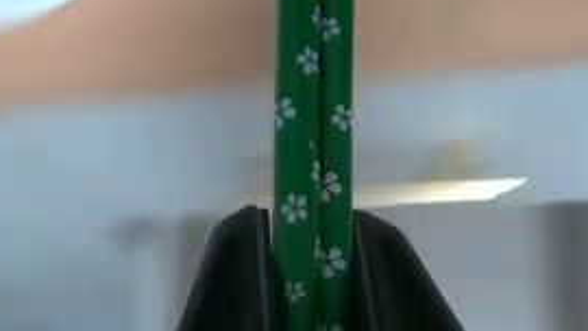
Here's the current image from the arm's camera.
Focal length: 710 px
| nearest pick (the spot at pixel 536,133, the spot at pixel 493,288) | The spot at pixel 536,133 |
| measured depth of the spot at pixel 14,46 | 31 centimeters |
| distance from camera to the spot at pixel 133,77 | 29 centimeters |
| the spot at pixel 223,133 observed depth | 38 centimeters |
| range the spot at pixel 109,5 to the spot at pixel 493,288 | 44 centimeters |
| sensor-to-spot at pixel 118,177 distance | 44 centimeters |
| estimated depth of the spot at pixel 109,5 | 30 centimeters |
